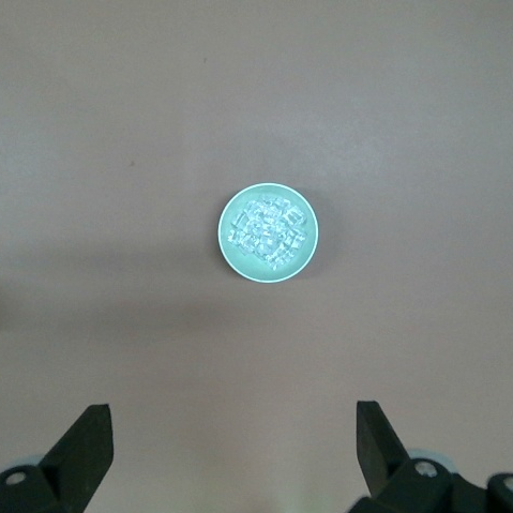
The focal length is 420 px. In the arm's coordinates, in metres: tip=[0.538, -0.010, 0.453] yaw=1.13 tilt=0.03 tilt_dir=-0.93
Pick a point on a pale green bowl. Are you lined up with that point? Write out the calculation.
Pale green bowl: pixel (251, 267)
Going straight down, the gripper lands at: (255, 257)
Error right in the image ≈ -0.006 m
Error up in the image ≈ -0.013 m
Image right, in the arm's axes = (cos(yaw), sin(yaw)) = (cos(1.13), sin(1.13)) = (0.427, 0.904)
Image up, in the arm's axes = (-sin(yaw), cos(yaw)) = (-0.904, 0.427)
Move = error right * image right + error up * image up = -0.006 * (0.427, 0.904) + (-0.013) * (-0.904, 0.427) = (0.009, -0.011) m
Goal = tip + move = (0.538, -0.010) + (0.009, -0.011) = (0.547, -0.021) m
Distance to move = sqrt(0.009^2 + (-0.011)^2) = 0.014 m
Lined up (within 0.02 m)? 0.014 < 0.02, so yes
